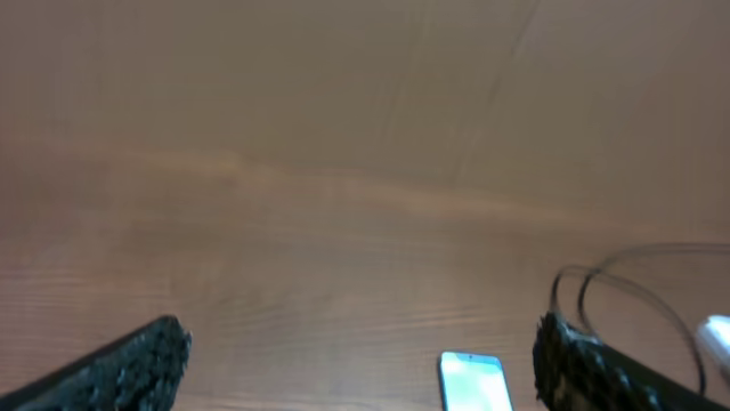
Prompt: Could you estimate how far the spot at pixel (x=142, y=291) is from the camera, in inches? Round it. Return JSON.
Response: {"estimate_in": 16}

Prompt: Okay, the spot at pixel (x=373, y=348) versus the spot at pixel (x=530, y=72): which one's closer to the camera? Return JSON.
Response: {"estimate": "spot at pixel (x=373, y=348)"}

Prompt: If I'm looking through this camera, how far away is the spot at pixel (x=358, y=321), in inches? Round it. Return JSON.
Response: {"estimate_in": 17}

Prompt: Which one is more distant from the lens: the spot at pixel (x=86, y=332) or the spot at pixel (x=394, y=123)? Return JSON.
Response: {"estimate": "spot at pixel (x=394, y=123)"}

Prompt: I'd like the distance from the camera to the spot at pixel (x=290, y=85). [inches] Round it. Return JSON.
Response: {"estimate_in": 21}

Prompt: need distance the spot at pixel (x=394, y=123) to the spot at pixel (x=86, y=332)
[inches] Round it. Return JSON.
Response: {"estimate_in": 18}

